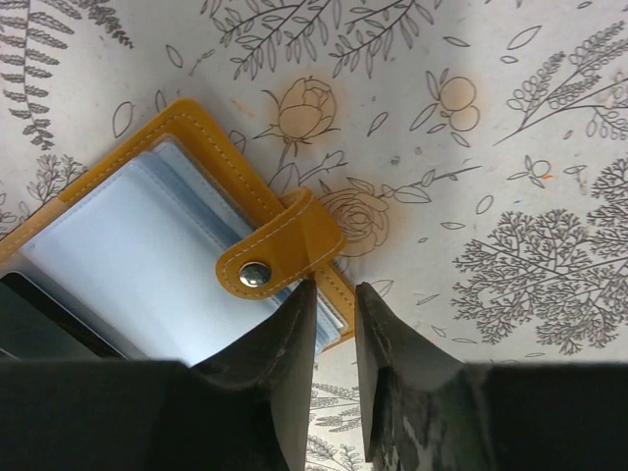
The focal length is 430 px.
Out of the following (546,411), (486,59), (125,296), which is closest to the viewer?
(546,411)

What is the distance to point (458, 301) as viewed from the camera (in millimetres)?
156

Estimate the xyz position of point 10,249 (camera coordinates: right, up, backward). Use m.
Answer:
(-0.103, -0.005, -0.149)

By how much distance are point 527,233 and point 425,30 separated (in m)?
0.074

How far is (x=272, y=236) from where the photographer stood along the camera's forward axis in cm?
12.9

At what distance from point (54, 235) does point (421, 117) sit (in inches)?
4.74

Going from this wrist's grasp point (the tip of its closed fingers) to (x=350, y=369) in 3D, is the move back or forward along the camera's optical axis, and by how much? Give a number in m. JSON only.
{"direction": "forward", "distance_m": 0.028}

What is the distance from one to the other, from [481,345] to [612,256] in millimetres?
58

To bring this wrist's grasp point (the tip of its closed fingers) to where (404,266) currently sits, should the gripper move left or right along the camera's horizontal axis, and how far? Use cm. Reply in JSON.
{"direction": "right", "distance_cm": 2.5}

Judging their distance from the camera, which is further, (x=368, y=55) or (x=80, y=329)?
(x=80, y=329)

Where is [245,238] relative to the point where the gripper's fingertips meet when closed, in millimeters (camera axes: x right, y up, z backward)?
(-28, 19, 19)

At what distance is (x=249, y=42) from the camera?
118 millimetres

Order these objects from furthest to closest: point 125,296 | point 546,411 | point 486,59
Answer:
point 125,296 → point 486,59 → point 546,411

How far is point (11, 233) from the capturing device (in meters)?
0.151

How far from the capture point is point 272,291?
0.138 metres

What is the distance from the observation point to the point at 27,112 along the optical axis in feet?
0.435

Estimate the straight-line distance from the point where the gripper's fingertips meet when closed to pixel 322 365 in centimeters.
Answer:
4.4

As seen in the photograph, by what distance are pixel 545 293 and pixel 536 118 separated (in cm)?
6.7

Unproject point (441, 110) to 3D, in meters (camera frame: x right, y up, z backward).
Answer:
(0.037, 0.037, -0.123)

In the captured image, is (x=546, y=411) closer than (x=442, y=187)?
Yes

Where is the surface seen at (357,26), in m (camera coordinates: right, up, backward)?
(0.012, 0.056, -0.114)

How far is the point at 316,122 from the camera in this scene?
0.127 m

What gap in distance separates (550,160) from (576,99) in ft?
0.061

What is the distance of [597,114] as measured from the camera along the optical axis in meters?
0.120

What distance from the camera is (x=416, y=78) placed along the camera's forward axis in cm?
11.9

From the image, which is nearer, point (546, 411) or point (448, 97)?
point (546, 411)

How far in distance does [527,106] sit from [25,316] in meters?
0.178
